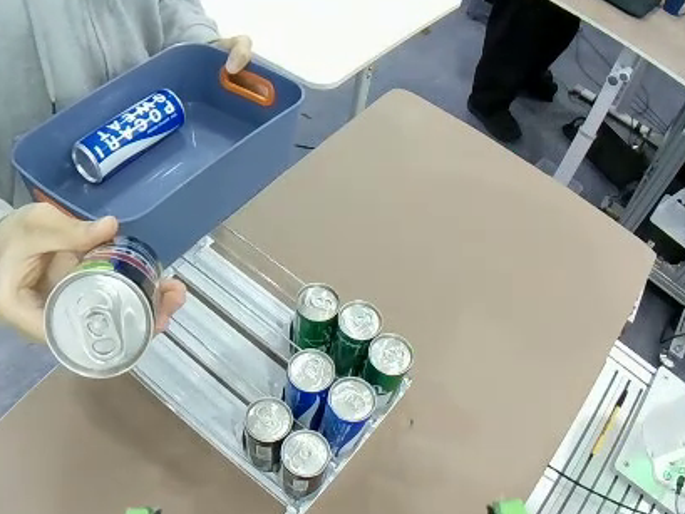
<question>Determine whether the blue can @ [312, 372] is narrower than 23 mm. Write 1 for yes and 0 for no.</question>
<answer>0</answer>
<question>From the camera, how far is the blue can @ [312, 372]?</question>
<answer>644 mm</answer>
